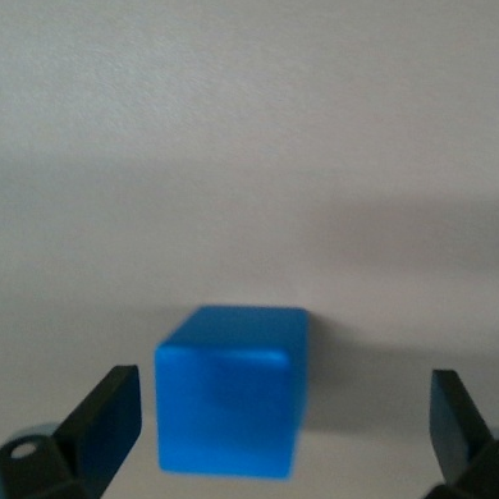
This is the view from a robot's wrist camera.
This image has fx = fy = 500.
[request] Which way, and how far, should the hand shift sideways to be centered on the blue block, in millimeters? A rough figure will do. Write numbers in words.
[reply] twenty-one millimetres to the left
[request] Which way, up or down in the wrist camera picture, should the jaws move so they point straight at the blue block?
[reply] down
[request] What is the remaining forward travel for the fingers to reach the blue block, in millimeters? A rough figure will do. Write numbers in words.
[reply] seven millimetres
